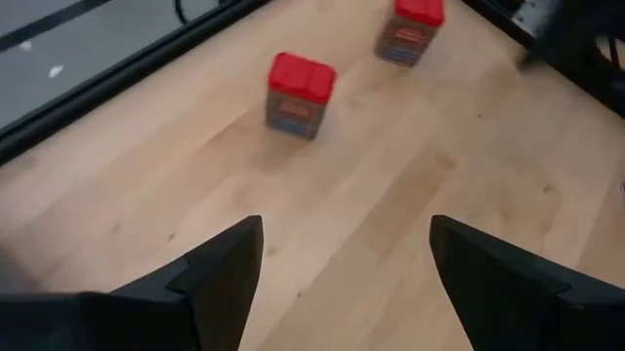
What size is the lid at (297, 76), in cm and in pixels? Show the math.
Real size ~ 6.2 cm
Edges: (272, 68), (332, 87)
Size in the image = sqrt((332 - 272)**2 + (87 - 68)**2) = 63 px
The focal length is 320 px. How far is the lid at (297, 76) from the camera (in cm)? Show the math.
Depth = focal length * real size / size in the image = 320 * 6.2 / 63 = 31.5 cm
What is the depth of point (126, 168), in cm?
32.6
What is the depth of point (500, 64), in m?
0.492
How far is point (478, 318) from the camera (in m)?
0.081
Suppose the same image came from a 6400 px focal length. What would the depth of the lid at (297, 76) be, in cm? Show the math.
Depth = focal length * real size / size in the image = 6400 * 6.2 / 63 = 629.8 cm
